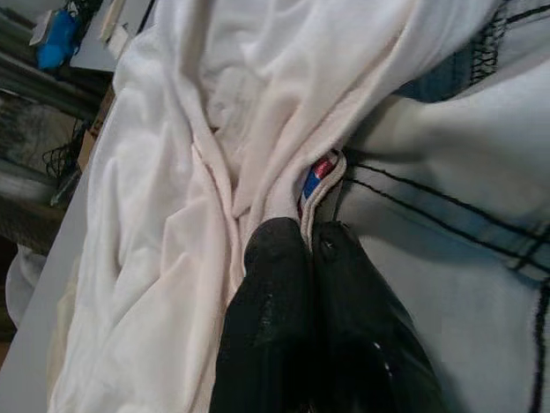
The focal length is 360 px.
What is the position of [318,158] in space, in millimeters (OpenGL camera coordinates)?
(12, 13, -100)

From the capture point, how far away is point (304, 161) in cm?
10.2

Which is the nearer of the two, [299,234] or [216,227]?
[299,234]

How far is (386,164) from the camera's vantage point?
10.1 centimetres

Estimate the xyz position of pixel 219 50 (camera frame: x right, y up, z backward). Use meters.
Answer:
(-0.023, 0.065, -0.151)

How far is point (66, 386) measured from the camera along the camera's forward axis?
0.192 meters

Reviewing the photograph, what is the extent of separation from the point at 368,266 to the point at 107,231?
0.561 ft

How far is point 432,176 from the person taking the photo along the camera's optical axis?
9.1 cm

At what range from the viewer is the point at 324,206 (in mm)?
104

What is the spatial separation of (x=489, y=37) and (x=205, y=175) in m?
0.107

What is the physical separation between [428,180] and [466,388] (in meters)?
0.048

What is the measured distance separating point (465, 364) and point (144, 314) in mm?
114

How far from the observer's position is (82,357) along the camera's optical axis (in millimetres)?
184

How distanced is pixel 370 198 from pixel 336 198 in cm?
1.0

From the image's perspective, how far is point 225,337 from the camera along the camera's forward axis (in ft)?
0.200

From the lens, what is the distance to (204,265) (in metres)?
0.132

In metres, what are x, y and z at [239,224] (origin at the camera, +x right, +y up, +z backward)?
(-0.013, -0.007, -0.128)

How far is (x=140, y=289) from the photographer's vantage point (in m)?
0.161

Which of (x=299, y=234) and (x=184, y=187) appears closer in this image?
(x=299, y=234)

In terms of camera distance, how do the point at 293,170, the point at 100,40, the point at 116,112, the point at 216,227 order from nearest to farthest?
the point at 293,170
the point at 216,227
the point at 116,112
the point at 100,40

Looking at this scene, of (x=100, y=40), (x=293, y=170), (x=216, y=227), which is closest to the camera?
(x=293, y=170)

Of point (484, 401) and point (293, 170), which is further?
point (293, 170)
